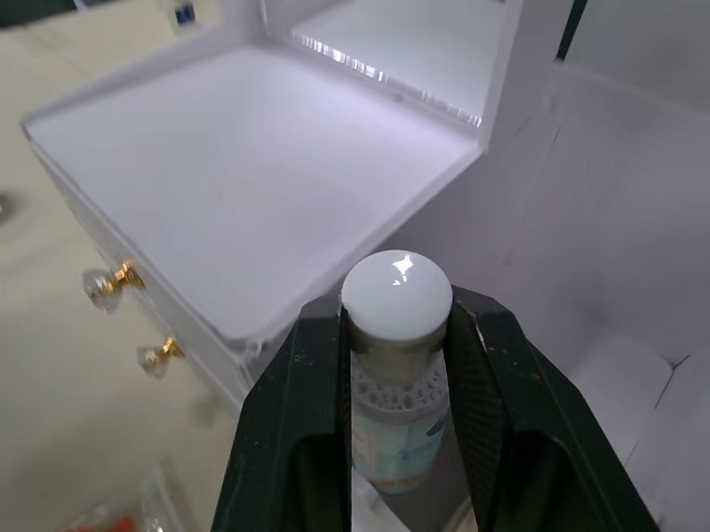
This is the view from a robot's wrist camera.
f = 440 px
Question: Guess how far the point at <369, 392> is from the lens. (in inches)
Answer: ~3.8 inches

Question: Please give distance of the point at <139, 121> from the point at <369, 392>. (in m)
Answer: ~0.162 meters

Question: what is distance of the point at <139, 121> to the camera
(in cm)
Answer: ~19.0 centimeters

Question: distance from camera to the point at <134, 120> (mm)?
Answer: ~191 millimeters

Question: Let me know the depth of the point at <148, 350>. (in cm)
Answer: ~24.6 centimeters

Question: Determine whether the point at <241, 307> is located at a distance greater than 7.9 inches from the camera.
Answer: no

